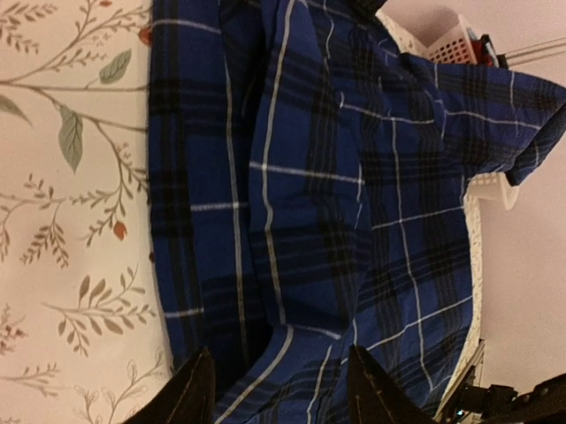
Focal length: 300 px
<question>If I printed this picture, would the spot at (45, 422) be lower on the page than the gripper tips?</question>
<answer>Yes.</answer>
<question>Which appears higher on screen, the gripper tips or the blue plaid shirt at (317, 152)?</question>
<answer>The blue plaid shirt at (317, 152) is higher in the shot.</answer>
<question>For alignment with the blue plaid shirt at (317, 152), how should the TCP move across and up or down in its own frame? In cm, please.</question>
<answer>It's 3 centimetres to the right and 3 centimetres up in the gripper's frame.</answer>
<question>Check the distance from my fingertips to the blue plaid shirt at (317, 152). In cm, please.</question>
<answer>16 centimetres from the fingertips.</answer>
